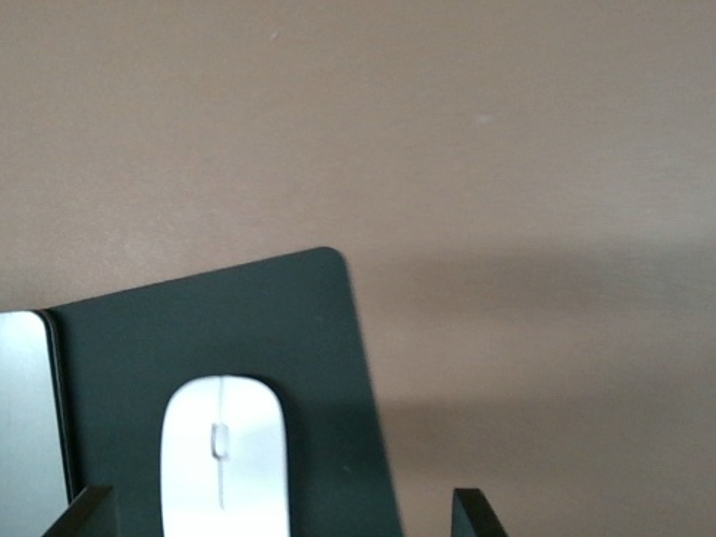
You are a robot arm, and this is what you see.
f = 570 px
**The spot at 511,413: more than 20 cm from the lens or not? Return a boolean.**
True

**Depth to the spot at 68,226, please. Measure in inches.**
It's about 10.6 in away.

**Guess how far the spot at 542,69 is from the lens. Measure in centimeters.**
Approximately 26.9 cm.

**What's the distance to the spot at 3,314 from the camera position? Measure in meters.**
Its depth is about 0.254 m.

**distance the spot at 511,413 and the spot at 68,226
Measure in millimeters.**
About 231 mm.

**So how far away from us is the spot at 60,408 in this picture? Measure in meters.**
Looks like 0.258 m.

